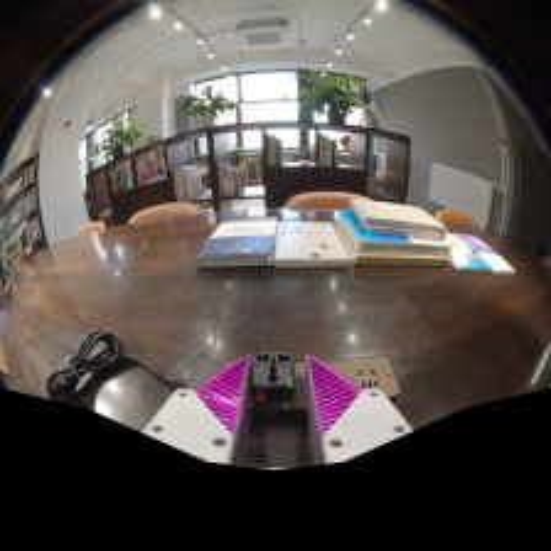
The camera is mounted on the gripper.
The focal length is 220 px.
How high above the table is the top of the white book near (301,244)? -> 20 mm
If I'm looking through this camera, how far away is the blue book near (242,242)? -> 467 mm
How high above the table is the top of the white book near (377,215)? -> 90 mm
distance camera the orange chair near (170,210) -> 859 mm
